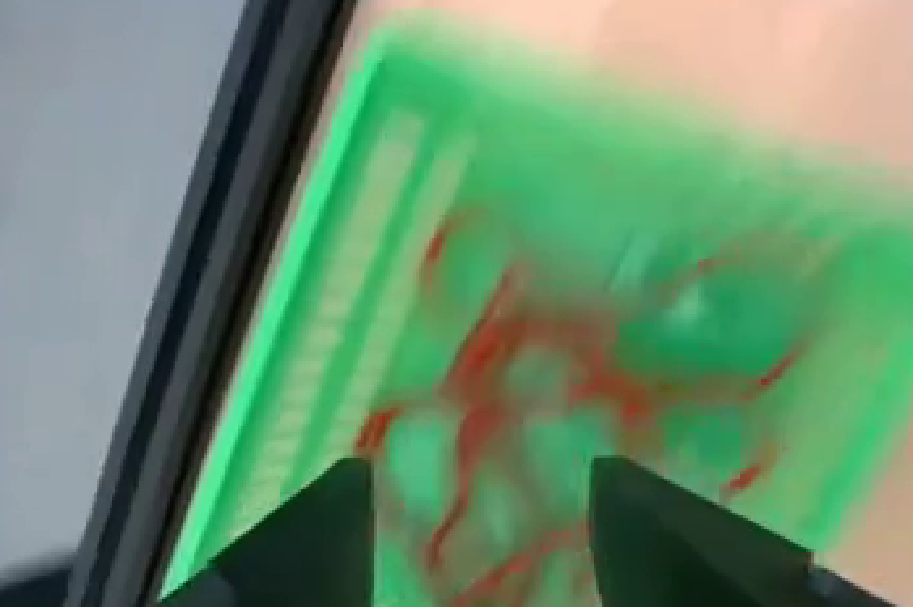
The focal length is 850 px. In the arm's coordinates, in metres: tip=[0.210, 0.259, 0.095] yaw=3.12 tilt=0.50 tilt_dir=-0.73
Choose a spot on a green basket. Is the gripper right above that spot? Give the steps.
Green basket: pixel (472, 129)
Going straight down, the gripper lands at: (613, 432)
Error right in the image ≈ -0.028 m
Error up in the image ≈ 0.068 m
Image right, in the arm's axes = (cos(yaw), sin(yaw)) = (cos(3.12), sin(3.12)) = (-1.000, 0.022)
Image up, in the arm's axes = (-sin(yaw), cos(yaw)) = (-0.022, -1.000)
Move = error right × image right + error up × image up = -0.028 × (-1.000, 0.022) + 0.068 × (-0.022, -1.000) = (0.027, -0.069) m
Target = tip + move = (0.210, 0.259) + (0.027, -0.069) = (0.237, 0.190) m
Distance to move = √(0.027² + (-0.069)²) = 0.074 m
Lined up (within 0.02 m)? 0.074 ≥ 0.02, so no
